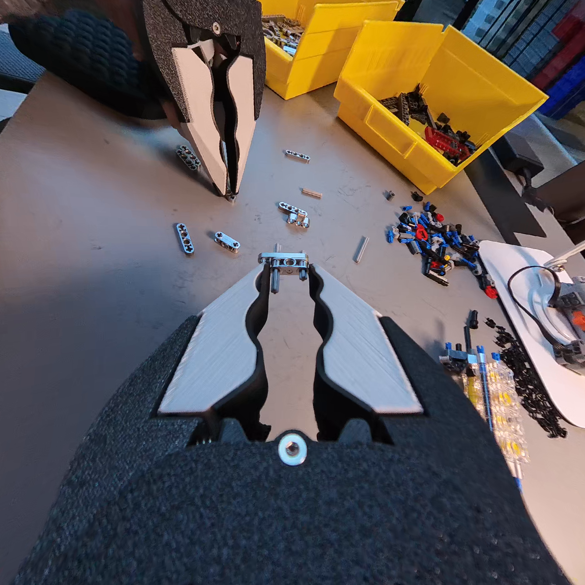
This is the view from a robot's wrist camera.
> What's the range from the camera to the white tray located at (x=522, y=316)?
28.6 cm
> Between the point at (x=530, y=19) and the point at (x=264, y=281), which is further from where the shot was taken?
The point at (x=530, y=19)
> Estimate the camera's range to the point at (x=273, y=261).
14.9 cm
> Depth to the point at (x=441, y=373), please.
7.3 cm
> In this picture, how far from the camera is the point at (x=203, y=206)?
23.1 cm
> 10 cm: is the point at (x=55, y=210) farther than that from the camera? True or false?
True
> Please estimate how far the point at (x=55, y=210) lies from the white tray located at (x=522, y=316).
46.9 cm
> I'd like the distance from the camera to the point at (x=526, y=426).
22.4 cm
